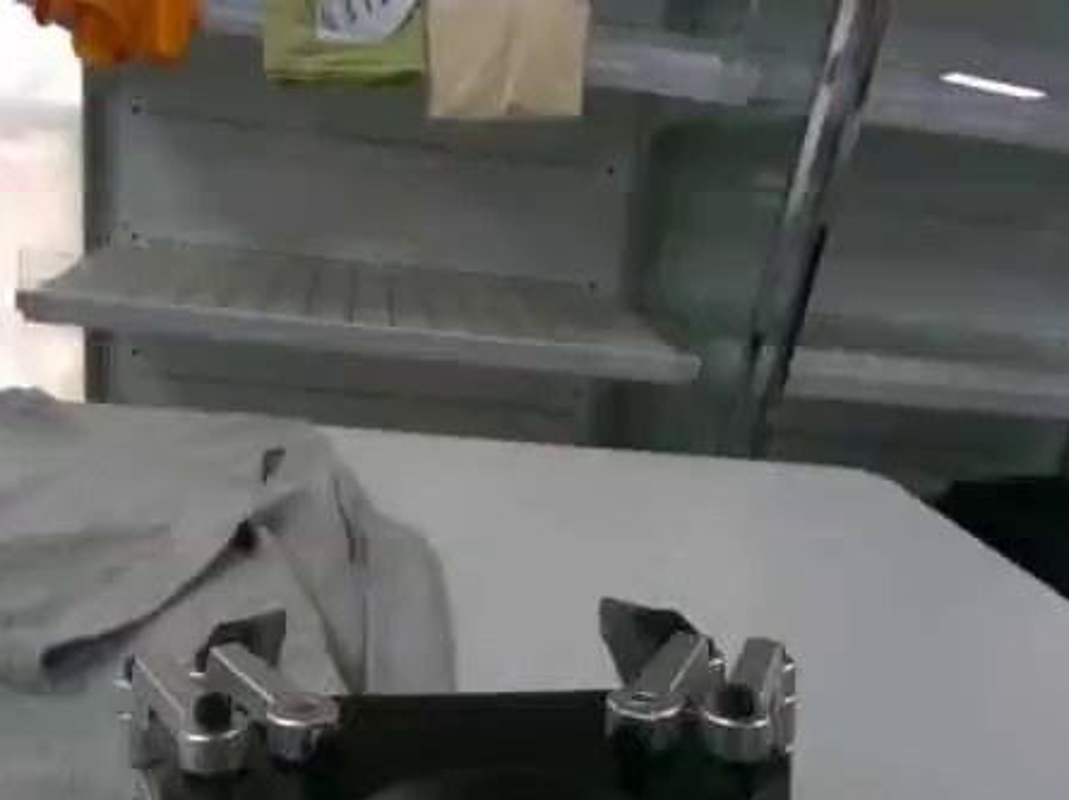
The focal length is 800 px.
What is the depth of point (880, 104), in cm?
102.0
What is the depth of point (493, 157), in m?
1.329
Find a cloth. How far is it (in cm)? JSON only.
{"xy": [503, 44], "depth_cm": 93.3}
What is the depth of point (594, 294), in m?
1.416
